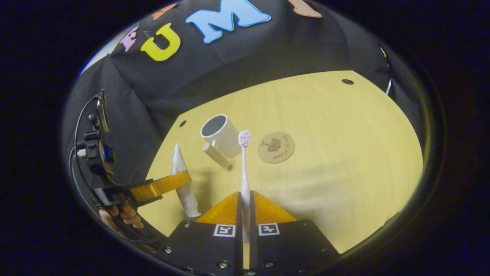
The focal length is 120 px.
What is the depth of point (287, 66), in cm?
44.3
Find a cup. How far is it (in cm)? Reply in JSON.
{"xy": [223, 131], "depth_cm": 25.2}
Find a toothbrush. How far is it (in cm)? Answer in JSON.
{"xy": [244, 136], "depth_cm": 14.3}
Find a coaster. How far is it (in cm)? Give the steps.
Location: (276, 145)
Endpoints: (258, 154), (293, 140)
Size in pixels = √((293 - 258)² + (154 - 140)²) = 38 px
Physical size ≈ 8.7 cm
Distance = focal length × physical size / size in pixels = 120 × 8.7 / 38 = 27.5 cm
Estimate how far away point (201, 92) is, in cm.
65.1
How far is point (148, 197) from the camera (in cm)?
12.5
